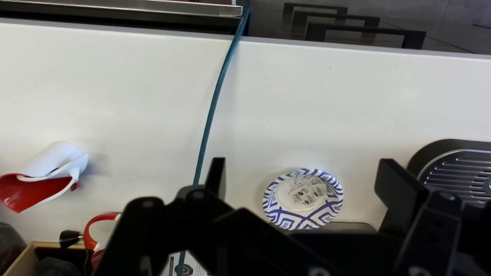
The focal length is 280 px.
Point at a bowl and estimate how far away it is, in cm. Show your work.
Location: (294, 220)
Opposite edges: (262, 201), (343, 196)
Span in pixels = sqrt((343 - 262)^2 + (201 - 196)^2) = 81 px
Real span: about 14.8 cm
Distance = focal length * real span / span in pixels = 280 * 14.8 / 81 = 51.2 cm
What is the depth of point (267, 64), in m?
0.43
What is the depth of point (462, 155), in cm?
46.3
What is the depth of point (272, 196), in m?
0.54
